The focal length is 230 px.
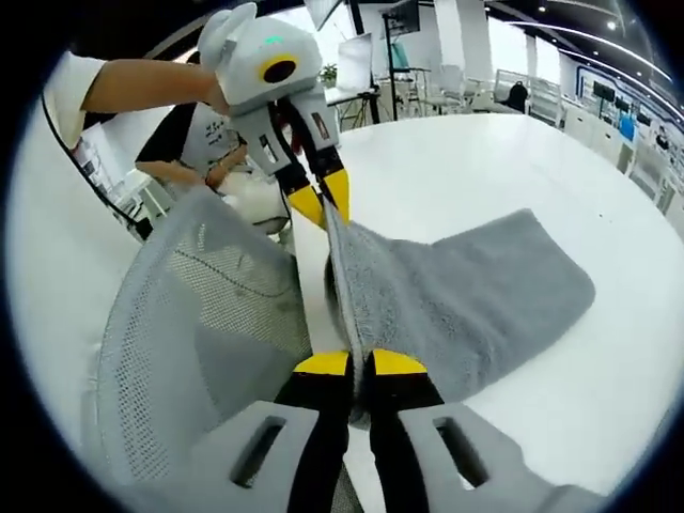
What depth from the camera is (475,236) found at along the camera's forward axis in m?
0.275

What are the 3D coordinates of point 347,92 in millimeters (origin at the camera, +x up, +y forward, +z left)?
(624, 741, 22)

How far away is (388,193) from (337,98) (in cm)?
54.6

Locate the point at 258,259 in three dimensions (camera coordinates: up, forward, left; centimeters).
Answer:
(-1.3, 29.3, 13.2)

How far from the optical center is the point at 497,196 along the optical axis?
0.347 meters

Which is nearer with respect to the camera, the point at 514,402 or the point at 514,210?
the point at 514,402

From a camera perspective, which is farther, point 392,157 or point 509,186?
point 392,157

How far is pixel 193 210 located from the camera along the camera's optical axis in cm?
22.5

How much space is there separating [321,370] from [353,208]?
32.1 cm

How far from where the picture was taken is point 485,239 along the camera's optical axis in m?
0.267

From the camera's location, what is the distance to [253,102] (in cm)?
13.7

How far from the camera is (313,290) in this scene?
0.928ft

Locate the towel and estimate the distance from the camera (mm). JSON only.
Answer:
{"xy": [460, 306], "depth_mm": 214}

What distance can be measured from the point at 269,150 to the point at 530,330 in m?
0.311

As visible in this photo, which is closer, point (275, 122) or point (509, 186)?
point (275, 122)

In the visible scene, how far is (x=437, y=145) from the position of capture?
0.525m

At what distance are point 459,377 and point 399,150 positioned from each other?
1.701ft

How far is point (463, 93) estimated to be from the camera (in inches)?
98.05
